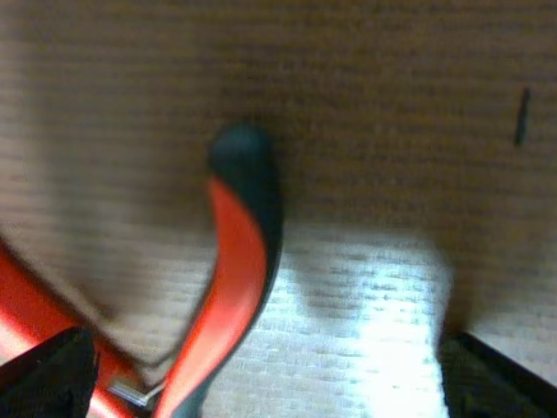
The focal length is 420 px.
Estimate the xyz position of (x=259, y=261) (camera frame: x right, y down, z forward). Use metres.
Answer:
(-0.004, 0.010, 0.078)

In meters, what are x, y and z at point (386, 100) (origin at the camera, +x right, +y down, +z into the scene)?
(0.020, -0.020, 0.076)

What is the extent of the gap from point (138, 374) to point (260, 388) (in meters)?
0.033

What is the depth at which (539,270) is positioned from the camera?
87 millimetres

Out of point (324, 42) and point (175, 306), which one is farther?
point (175, 306)

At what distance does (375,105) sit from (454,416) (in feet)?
0.225

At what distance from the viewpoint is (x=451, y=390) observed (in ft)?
0.300

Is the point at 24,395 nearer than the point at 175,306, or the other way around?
the point at 24,395

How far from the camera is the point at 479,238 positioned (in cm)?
8.5

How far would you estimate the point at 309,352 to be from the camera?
4.04 inches

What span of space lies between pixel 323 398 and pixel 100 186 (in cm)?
7.7

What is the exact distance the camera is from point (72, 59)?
8.0 centimetres

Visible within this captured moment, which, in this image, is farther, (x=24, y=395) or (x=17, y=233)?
(x=17, y=233)

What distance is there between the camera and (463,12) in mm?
69

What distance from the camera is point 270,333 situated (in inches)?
4.00

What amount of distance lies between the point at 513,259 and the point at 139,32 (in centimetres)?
8.7

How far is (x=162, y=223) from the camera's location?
9.3 centimetres

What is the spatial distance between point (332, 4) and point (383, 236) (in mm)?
46

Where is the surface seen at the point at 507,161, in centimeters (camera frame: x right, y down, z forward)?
(4.3, -0.9, 7.8)

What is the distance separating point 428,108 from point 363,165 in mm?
16

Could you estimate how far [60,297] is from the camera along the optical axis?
0.104 meters
